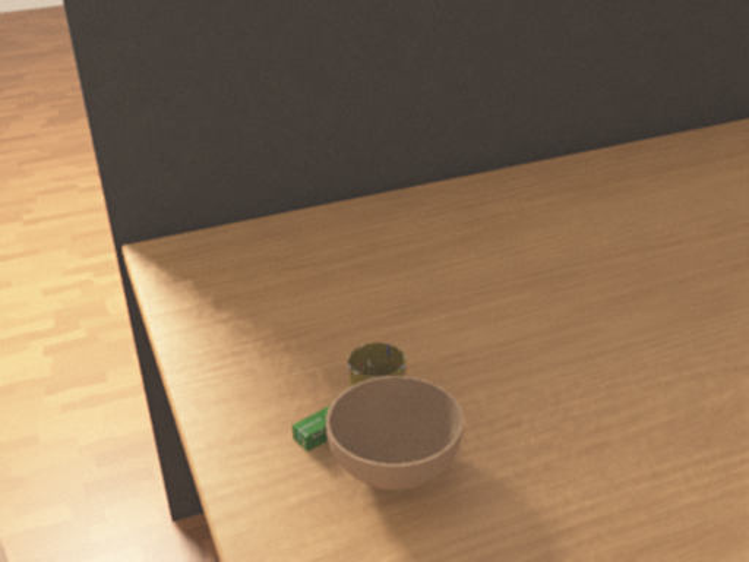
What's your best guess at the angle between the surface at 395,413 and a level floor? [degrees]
55 deg
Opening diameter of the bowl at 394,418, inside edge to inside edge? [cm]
13.0 centimetres
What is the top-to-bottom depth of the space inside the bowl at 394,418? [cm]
6.4 centimetres
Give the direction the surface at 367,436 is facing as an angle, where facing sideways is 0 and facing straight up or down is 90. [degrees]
49 deg
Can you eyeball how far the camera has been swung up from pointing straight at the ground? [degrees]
58 deg
